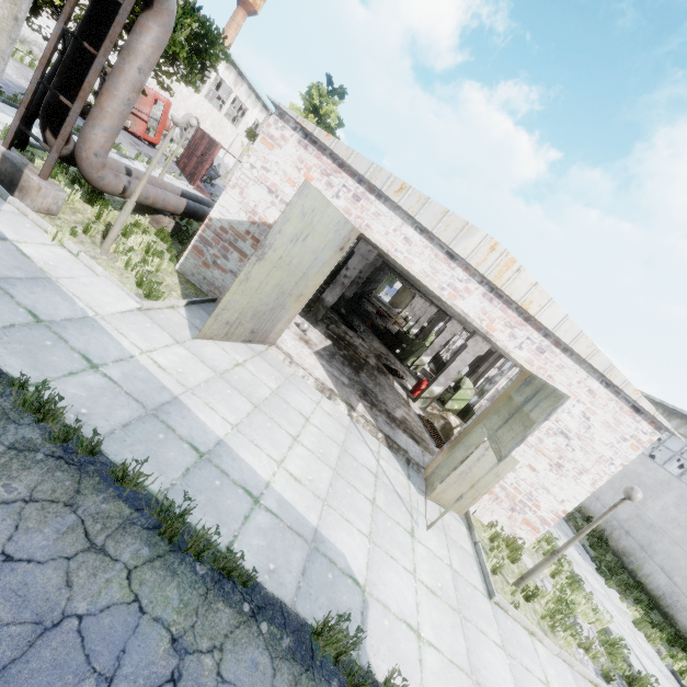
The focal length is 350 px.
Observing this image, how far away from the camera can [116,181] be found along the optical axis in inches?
339

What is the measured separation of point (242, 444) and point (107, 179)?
23.8 feet

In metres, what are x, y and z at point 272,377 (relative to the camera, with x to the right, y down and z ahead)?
(-1.71, 0.82, 8.43)

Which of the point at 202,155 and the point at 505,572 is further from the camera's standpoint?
the point at 202,155

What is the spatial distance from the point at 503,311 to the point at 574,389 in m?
2.69

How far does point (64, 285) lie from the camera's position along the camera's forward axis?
19.6 feet

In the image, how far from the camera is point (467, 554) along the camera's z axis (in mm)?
7797

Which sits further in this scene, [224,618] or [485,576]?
[485,576]

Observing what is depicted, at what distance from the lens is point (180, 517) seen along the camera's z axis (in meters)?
3.67

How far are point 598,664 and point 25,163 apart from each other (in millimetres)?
16414

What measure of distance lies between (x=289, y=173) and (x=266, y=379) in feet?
17.3

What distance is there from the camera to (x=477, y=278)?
8.77m

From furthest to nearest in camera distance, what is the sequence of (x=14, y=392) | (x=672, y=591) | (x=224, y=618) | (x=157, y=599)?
(x=672, y=591), (x=14, y=392), (x=224, y=618), (x=157, y=599)

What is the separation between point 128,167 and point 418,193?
8262 mm

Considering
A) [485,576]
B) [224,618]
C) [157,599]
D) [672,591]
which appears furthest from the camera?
[672,591]

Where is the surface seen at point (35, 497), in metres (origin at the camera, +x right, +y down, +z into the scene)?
(-2.86, 1.43, 3.24)

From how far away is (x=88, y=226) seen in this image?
25.8 feet

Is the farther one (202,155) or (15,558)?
(202,155)

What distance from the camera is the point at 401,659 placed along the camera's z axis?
14.7ft

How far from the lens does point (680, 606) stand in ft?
46.6

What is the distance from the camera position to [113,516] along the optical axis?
3.56m

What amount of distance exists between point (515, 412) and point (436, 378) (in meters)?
7.29

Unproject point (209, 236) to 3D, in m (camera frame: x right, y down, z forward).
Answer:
(-3.64, -2.93, 9.56)
